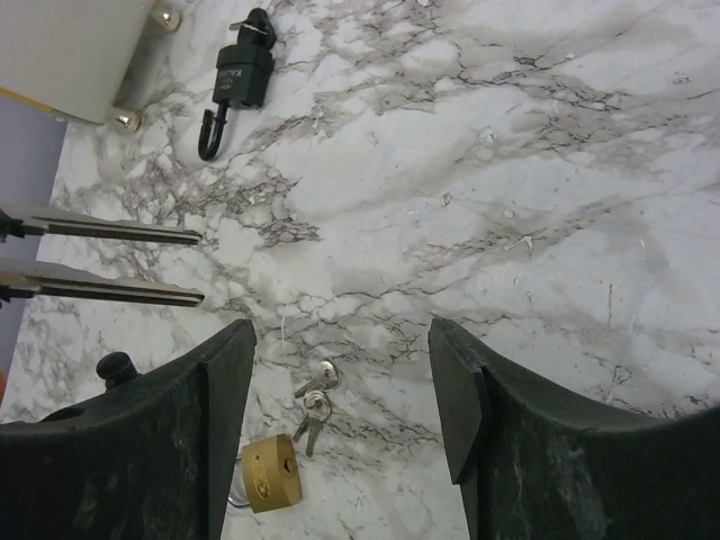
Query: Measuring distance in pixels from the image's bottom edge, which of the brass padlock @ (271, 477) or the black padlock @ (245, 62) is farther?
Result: the black padlock
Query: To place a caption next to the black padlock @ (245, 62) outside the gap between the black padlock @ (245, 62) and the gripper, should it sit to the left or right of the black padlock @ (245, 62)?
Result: left
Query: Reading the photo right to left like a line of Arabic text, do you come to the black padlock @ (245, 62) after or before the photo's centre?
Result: after
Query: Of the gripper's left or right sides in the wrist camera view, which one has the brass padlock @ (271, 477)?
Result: left
